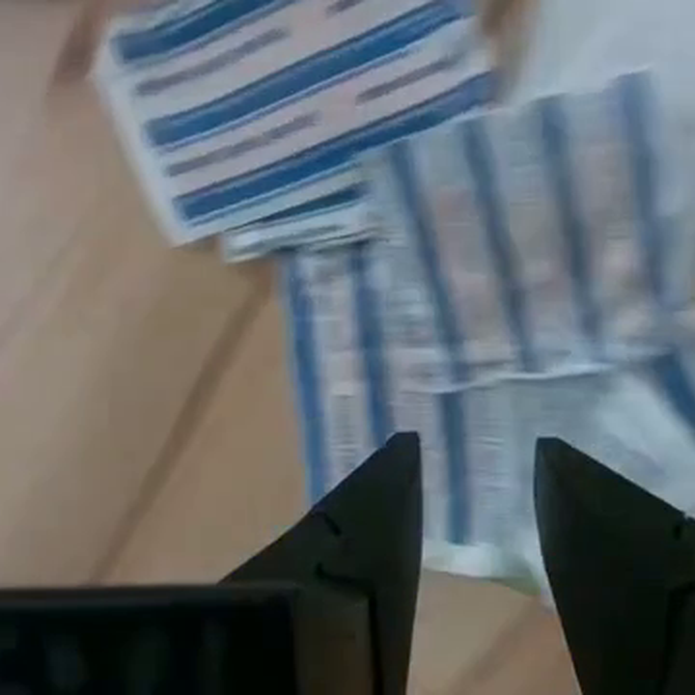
The span of the blue-striped packet at (x=514, y=195) from edge to edge is 6.1 cm.
The blue-striped packet at (x=514, y=195) sits 13.9 cm from the camera.
